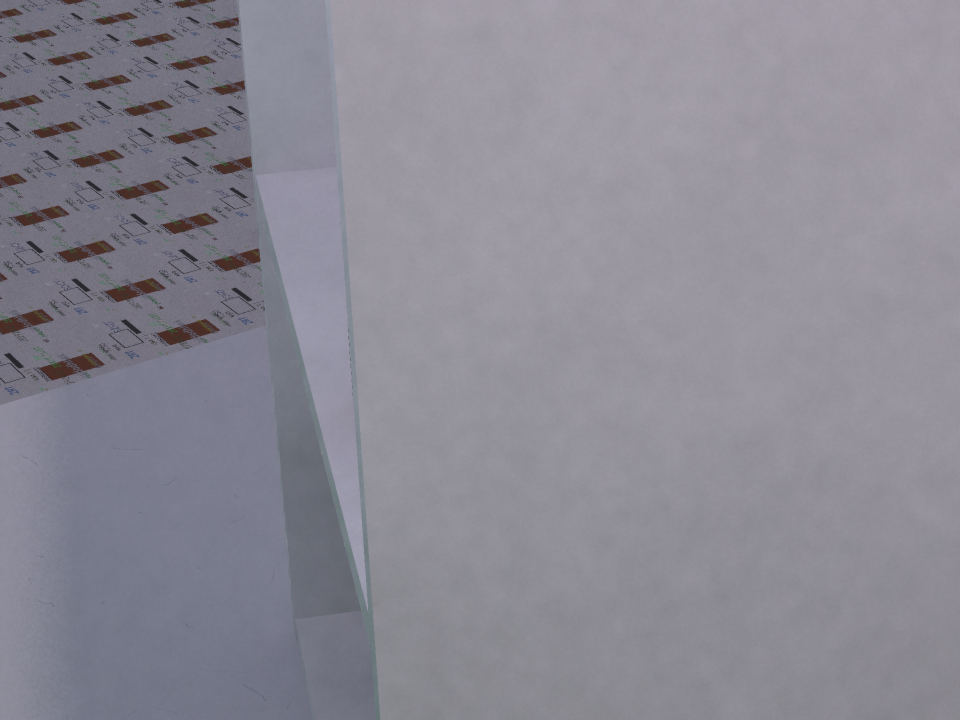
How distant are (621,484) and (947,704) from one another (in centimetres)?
17.4

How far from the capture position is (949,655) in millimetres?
809

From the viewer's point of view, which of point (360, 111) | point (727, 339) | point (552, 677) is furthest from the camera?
point (552, 677)

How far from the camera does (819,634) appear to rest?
0.792 metres

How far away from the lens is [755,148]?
0.699m

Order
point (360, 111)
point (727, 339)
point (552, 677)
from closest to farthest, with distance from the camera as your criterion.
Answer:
1. point (360, 111)
2. point (727, 339)
3. point (552, 677)

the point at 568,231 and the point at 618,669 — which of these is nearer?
the point at 568,231

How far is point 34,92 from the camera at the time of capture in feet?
14.651

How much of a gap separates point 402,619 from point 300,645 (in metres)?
0.532

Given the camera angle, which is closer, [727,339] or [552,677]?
[727,339]

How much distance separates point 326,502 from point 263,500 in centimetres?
20.2

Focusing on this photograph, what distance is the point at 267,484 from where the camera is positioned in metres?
1.480

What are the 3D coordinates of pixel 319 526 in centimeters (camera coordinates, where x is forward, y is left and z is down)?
(127.4, 9.7, 10.0)

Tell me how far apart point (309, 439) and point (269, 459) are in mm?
271

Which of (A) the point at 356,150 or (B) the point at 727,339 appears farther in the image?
(B) the point at 727,339

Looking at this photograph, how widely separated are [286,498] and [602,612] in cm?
51.7

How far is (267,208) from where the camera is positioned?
1.124 m

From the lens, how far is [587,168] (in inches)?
27.19

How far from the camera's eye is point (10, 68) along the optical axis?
4.612 meters

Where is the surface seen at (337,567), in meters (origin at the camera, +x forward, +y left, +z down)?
(1.289, 0.087, 0.126)

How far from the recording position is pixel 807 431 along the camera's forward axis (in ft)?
2.466

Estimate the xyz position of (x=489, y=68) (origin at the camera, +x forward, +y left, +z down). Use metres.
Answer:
(0.669, -0.003, -0.092)

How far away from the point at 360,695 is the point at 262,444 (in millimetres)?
345
